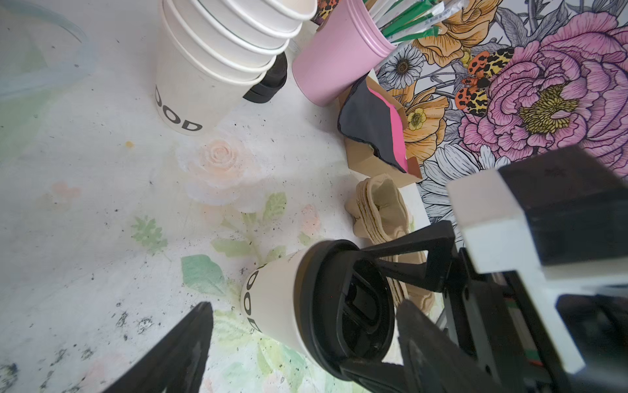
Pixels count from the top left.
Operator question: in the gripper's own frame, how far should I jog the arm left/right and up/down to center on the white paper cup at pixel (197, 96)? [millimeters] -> It's 97 millimeters to the left and 69 millimeters up.
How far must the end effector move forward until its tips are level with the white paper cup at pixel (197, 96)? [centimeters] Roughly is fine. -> It's 15 centimeters.
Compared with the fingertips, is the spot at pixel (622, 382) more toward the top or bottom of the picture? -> The spot at pixel (622, 382) is closer to the bottom edge than the fingertips.
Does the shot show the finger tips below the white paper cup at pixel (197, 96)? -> Yes.
